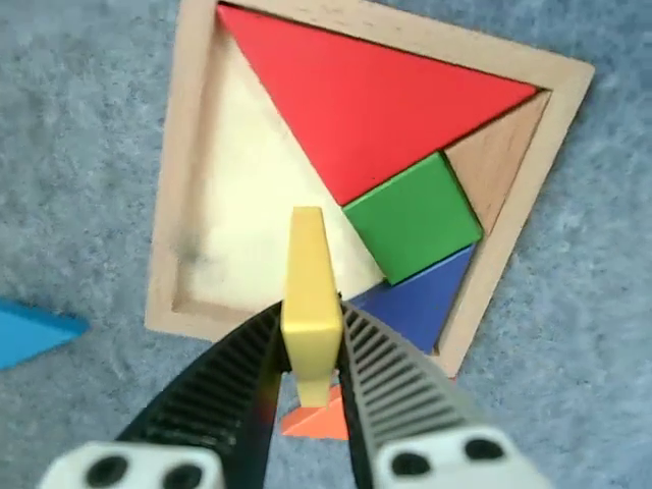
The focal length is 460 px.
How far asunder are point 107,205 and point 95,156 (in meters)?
0.02

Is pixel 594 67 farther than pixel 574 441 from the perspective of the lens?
No

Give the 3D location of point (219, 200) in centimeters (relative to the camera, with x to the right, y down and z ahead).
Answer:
(-3.6, -1.5, 15.6)

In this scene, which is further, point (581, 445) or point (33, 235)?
point (581, 445)

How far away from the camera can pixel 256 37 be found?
130 mm

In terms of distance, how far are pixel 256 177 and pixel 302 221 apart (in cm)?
3.4

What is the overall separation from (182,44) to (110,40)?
0.03m

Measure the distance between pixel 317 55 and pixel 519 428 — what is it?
0.597 feet

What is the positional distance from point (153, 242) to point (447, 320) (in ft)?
0.36

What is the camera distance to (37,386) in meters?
0.19

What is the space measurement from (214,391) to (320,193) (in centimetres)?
8.2

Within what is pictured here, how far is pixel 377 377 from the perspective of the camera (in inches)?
3.73

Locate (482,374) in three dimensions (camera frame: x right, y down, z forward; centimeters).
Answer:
(6.6, 5.5, 19.6)

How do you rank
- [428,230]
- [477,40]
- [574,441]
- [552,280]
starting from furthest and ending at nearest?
1. [574,441]
2. [552,280]
3. [428,230]
4. [477,40]

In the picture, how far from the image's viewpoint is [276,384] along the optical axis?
4.45 inches

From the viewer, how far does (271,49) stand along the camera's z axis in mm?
131

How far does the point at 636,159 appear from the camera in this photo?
6.19 inches

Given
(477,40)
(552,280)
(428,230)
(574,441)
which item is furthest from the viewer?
(574,441)

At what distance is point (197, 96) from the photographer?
0.447 feet

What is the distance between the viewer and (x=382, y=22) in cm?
12.9

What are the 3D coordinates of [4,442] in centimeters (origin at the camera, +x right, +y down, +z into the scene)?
(-14.5, 8.9, 20.5)

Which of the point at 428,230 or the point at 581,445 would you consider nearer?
the point at 428,230

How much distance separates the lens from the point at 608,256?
0.17 m
